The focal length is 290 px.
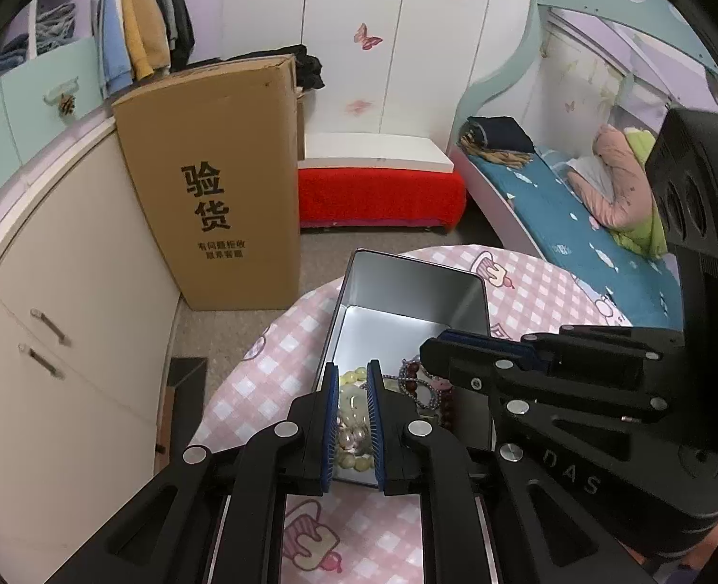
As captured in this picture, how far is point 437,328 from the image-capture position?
0.243 m

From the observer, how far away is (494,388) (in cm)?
9.2

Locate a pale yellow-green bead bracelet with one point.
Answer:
(348, 380)

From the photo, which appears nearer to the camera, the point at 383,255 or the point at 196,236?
the point at 383,255

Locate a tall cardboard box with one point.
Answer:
[210,186]

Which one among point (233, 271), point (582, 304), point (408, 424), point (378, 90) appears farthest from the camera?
point (378, 90)

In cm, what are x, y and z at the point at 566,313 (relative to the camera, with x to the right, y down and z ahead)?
(23.5, 2.2, 27.2)

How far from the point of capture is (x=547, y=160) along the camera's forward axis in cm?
131.6

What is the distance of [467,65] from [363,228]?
0.999 metres

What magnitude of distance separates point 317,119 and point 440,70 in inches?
25.08

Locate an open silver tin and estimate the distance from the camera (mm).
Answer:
(415,266), 199 mm

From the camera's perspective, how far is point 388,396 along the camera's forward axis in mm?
94

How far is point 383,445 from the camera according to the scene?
73 mm

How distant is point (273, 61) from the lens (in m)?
0.499

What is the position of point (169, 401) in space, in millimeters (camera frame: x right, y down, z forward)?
(-633, 364, 787)

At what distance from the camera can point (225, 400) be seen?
186 millimetres

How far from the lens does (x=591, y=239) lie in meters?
0.924

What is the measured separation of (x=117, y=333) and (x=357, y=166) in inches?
40.14

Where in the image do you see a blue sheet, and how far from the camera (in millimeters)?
[567,233], 906 millimeters

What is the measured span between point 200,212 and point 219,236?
0.318 ft

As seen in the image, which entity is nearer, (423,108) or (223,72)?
(223,72)

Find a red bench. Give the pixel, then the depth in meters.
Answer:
[378, 195], 1.185 meters
